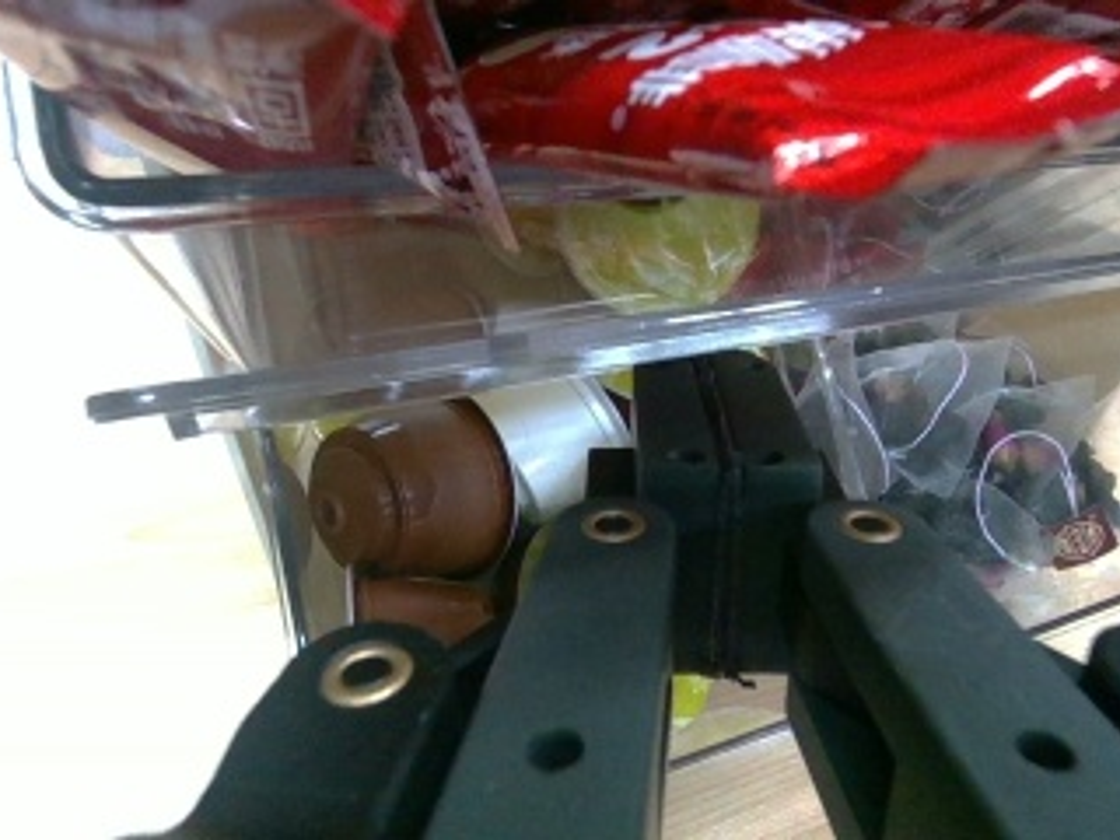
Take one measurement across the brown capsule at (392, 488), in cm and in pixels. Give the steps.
True span ~ 4.6 cm
Opposite edges: (309, 488), (512, 488)
Apparent span = 512 - 309 = 203 px
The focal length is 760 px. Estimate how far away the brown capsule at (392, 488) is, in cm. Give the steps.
Depth = focal length * true span / apparent span = 760 * 4.6 / 203 = 17.2 cm
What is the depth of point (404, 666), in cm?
6.0
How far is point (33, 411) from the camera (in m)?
0.261
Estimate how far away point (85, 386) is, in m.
0.270
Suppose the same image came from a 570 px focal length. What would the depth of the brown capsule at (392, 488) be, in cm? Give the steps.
Depth = focal length * true span / apparent span = 570 * 4.6 / 203 = 12.9 cm
